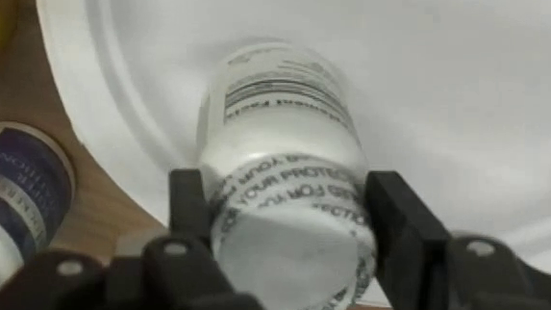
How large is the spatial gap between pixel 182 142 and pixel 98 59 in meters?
0.04

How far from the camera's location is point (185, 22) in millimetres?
221

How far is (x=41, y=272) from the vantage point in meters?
0.11

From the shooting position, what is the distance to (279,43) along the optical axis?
0.728ft

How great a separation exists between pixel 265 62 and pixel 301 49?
0.02m

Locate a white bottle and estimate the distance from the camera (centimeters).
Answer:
[280,106], 17.7 centimeters

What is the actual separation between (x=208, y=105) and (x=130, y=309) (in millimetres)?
90

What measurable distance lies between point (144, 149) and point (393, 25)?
89 mm

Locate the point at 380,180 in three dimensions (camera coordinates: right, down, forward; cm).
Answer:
(2.3, 0.6, 16.5)

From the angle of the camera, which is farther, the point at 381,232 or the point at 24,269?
the point at 381,232

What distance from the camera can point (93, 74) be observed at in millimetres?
217

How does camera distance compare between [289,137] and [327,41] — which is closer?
[289,137]

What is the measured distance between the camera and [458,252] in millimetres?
132

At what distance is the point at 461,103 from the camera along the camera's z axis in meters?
0.23

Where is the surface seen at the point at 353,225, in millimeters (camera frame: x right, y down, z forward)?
(16, 15, 155)

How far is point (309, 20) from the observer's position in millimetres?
222

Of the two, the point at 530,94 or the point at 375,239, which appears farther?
the point at 530,94

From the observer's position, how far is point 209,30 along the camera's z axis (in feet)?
0.73
